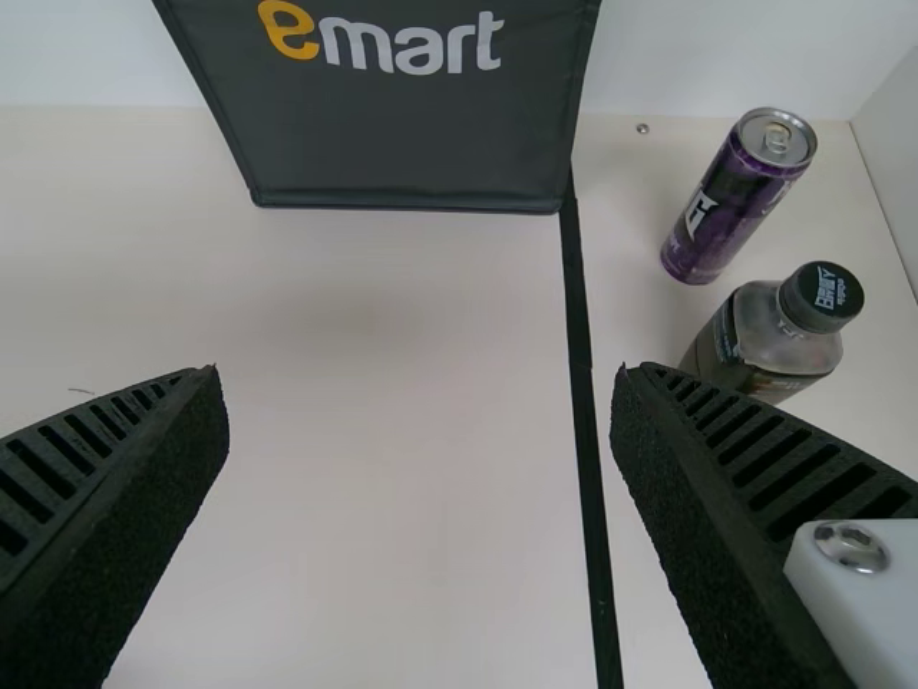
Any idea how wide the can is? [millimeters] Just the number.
53
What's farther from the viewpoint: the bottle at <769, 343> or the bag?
bag
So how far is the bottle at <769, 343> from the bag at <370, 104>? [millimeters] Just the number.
309
